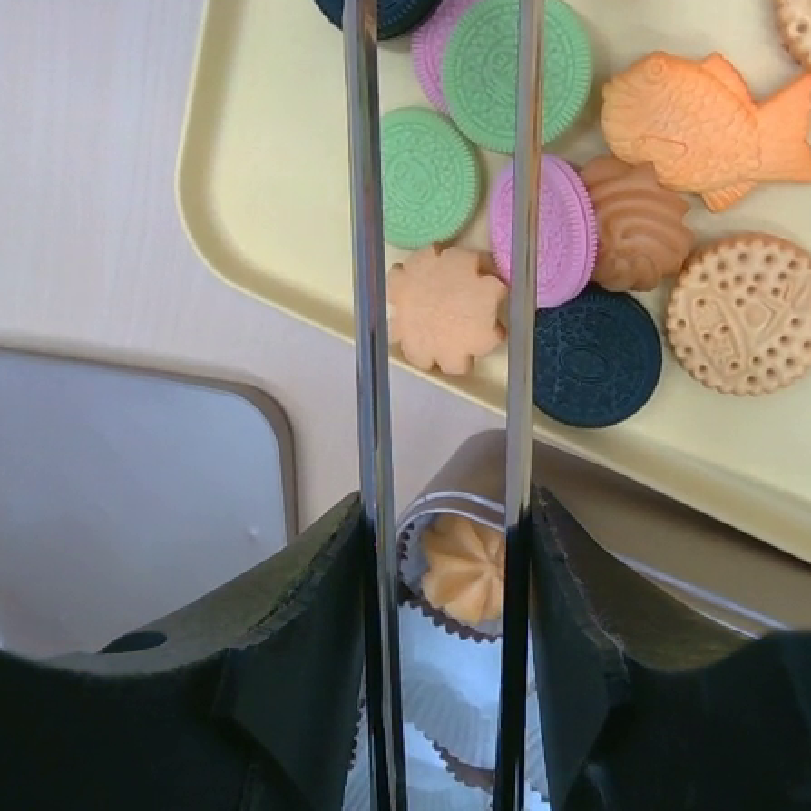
To line the tan cookie at (752, 300) up vertically with the black cookie at (599, 343) in the picture, must the tan cookie at (752, 300) slide to the right?
=> no
When the tan cookie at (752, 300) and the black cookie at (599, 343) are slid together sideways, which edge of the tan cookie at (752, 300) makes contact, right or left?
=> left
